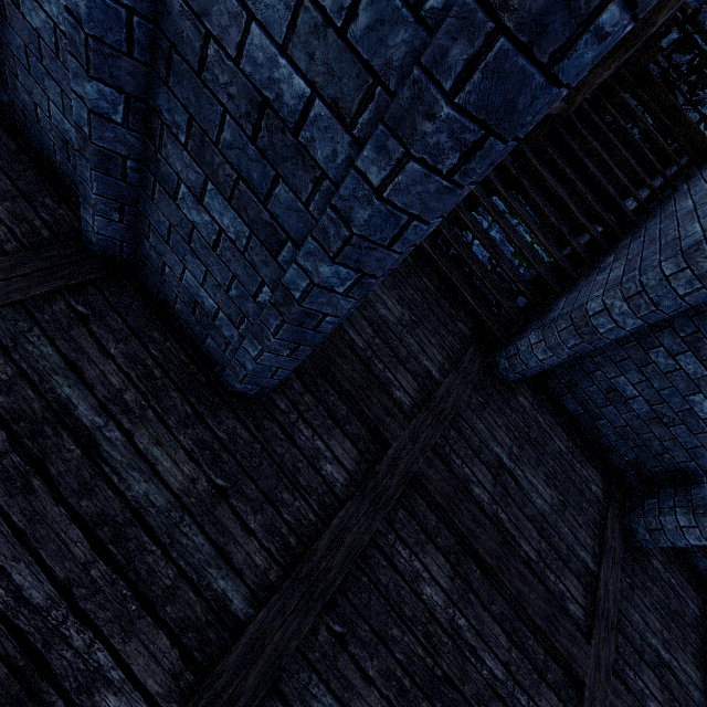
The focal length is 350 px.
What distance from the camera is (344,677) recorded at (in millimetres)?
2453

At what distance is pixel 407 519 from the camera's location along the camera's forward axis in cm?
325

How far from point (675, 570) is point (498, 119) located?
7.15 m

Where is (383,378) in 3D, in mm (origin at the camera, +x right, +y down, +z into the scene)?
(332, 272, 3865)

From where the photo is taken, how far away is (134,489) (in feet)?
7.54

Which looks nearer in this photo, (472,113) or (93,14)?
(472,113)

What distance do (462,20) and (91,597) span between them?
10.0ft

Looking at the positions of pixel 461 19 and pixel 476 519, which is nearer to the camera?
pixel 461 19

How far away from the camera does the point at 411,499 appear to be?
3371 mm

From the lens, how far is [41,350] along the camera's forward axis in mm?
2365

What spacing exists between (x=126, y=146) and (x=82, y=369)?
1.48 metres

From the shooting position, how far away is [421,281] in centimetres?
506

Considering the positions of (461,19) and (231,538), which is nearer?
(461,19)

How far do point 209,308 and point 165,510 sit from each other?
4.53 ft

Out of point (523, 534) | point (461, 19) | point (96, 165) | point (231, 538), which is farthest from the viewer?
point (523, 534)

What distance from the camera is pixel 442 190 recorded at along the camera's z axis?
1296 millimetres

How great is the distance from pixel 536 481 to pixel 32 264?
547 cm

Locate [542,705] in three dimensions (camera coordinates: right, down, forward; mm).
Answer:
(1689, 3138, 3152)

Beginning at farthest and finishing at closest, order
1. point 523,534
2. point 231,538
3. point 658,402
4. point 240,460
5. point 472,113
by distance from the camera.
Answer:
point 658,402, point 523,534, point 240,460, point 231,538, point 472,113

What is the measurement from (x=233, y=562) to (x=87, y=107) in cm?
284

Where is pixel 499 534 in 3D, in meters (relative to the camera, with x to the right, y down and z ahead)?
(1.56, 1.92, 3.76)

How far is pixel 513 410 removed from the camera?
16.0ft

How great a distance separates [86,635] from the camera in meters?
1.92
